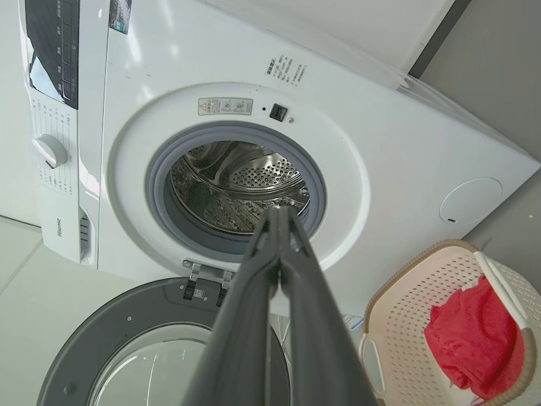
### How far from the camera would you say point (271, 119) is? Tell me briefly.
Looks like 43.6 cm.

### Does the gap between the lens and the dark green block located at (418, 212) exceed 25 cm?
I don't see a dark green block.

### how far away is point (390, 132) from the camera in this shot
Tell me briefly.
About 42.4 cm from the camera.

### Is the door located at (153, 344) in excess of 110 cm from the lens?
No.

